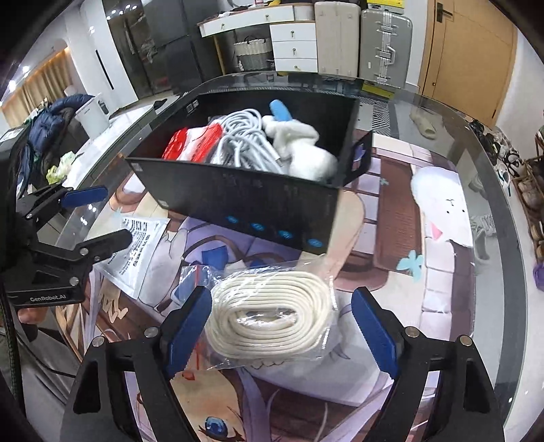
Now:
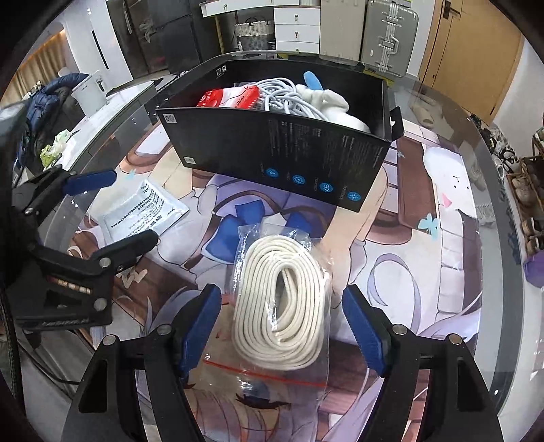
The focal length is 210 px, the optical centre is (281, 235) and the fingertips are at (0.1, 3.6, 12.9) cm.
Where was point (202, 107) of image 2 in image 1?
[163, 156]
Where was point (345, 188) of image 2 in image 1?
[304, 235]
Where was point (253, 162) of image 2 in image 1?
[216, 208]
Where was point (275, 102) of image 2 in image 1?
[233, 142]
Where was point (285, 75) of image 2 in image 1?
[255, 105]
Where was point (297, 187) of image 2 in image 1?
[259, 233]
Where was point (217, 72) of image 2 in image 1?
[187, 109]
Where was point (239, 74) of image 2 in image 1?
[209, 110]
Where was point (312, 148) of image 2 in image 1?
[260, 198]
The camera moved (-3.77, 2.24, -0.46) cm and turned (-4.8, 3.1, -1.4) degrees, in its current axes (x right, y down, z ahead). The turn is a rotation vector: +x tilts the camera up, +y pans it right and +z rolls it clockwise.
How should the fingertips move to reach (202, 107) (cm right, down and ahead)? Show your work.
Match in image 1: (163, 156)
Lens distortion: too large to triangulate
Depth ≈ 11.7 cm
Right of the camera ≈ -5.5 cm
Down from the camera ≈ -8.8 cm
From the fingertips = (right, down, depth) - fingertips = (-5.5, -8.8, 11.7) - (0.1, 3.6, 12.9) = (-5.6, -12.4, -1.2) cm
Would the fingertips close on that exact spot? no
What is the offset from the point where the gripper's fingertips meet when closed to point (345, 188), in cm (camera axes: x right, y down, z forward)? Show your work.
Match in image 1: (304, 235)
Lens distortion: small
Without the rotation = (304, 235) rotated by (4.8, -3.1, 1.4) degrees = (293, 218)
Shift in x = 293 - 345 = -52 px
Pixels from centre = 293 - 281 = 12 px
Depth = (focal length * move right - pixels from centre * move ahead) / shift = (210 * (-3.77) - 12 * (-0.46)) / (-52) = (-791.7 - (-5.52)) / (-52) = -786.18 / (-52) = 15.1 cm
Right of the camera ≈ 4.8 cm
Down from the camera ≈ -3.5 cm
From the fingertips = (right, down, depth) - fingertips = (4.8, -3.5, 15.1) - (0.1, 3.6, 12.9) = (4.7, -7.1, 2.2) cm
Would the fingertips close on that exact spot? no
